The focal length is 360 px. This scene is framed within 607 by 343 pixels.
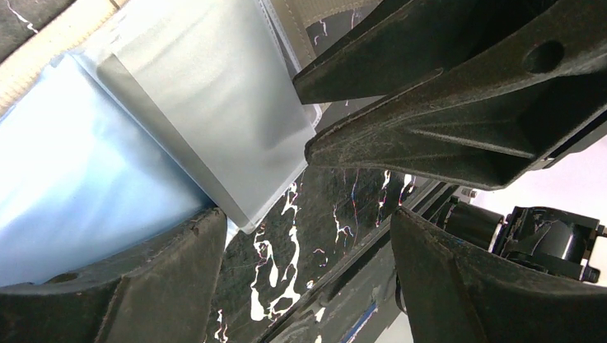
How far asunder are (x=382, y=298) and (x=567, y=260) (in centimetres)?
17.2

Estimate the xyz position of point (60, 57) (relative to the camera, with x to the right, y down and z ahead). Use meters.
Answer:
(-0.062, -0.029, 0.092)

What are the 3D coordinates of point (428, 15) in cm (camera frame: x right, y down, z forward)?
(4.5, -5.6, 12.6)

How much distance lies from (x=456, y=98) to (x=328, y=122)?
0.103 metres

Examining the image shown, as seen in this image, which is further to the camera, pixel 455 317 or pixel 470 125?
pixel 470 125

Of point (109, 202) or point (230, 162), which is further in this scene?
point (230, 162)

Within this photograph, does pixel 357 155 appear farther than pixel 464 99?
Yes

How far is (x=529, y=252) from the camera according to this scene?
1.082ft

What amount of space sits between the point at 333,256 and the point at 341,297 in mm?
57

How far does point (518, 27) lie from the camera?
127mm

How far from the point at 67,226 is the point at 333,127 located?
0.282 ft

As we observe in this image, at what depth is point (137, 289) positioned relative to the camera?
0.256 ft

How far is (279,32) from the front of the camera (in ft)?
0.463

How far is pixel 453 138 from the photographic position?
12.1cm

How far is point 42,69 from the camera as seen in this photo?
91mm

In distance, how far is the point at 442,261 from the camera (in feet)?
0.301

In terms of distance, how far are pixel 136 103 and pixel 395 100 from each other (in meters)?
0.079

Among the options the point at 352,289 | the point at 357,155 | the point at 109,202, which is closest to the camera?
the point at 109,202

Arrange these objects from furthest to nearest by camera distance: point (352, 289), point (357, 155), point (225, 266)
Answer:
point (352, 289), point (225, 266), point (357, 155)

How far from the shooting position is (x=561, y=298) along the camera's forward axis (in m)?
0.049

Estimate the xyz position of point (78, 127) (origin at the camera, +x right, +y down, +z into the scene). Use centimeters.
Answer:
(-6.1, -1.2, 9.7)

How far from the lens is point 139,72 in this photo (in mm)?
101

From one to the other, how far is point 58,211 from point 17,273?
1.8cm
